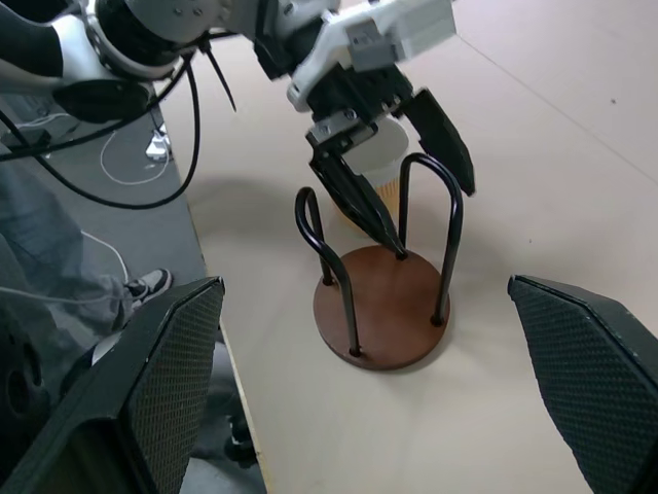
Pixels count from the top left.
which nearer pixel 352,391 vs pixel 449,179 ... Pixel 449,179.
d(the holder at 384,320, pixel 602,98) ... 350 millimetres.
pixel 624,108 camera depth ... 409 millimetres.
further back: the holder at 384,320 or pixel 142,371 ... The holder at 384,320.
